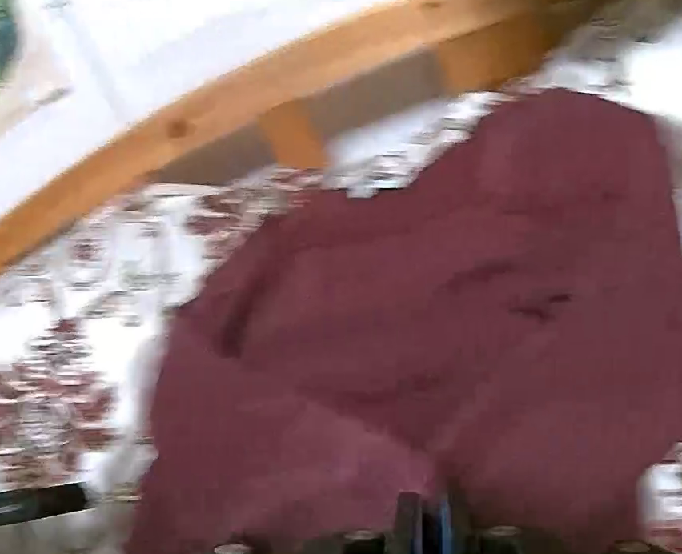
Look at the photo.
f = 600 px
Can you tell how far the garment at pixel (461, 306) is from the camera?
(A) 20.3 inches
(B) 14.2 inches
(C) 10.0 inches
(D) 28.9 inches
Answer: B
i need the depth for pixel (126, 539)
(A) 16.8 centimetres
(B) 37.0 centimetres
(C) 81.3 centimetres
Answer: B
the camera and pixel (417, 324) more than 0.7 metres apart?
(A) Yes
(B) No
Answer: B
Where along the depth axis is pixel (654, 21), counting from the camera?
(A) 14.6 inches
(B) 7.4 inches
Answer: A
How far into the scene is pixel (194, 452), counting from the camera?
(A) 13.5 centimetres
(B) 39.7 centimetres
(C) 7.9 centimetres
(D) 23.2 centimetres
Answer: B
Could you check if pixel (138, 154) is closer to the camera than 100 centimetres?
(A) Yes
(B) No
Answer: A
